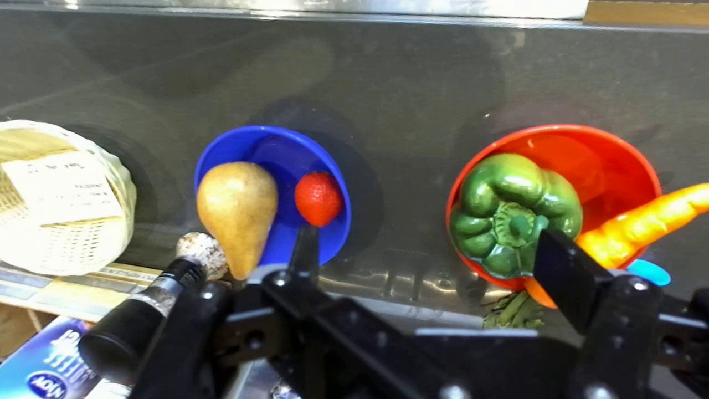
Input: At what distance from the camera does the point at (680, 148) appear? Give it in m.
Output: About 0.290 m
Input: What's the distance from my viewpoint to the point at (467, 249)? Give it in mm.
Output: About 268 mm
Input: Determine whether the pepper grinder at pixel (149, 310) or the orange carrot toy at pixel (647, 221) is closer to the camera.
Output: The orange carrot toy
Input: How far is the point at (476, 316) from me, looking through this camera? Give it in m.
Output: About 0.406 m
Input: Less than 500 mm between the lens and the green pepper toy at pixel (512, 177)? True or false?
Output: True
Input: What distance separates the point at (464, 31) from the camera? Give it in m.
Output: About 0.285 m
